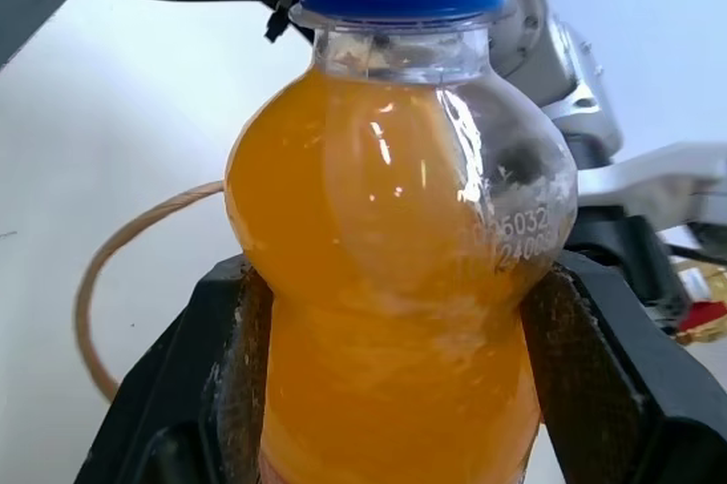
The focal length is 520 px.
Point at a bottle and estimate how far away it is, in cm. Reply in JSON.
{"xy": [402, 189], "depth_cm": 7.1}
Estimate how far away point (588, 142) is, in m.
0.231
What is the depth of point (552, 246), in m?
0.080
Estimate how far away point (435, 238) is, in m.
0.072
